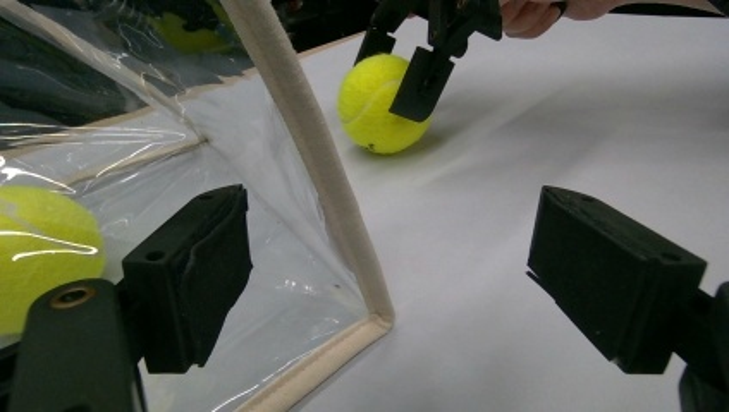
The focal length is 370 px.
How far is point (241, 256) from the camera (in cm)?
9.6
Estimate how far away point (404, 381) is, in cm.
14.3
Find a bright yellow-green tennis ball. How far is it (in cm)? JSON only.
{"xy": [384, 133], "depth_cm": 24.6}
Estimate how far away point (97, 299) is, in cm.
6.6
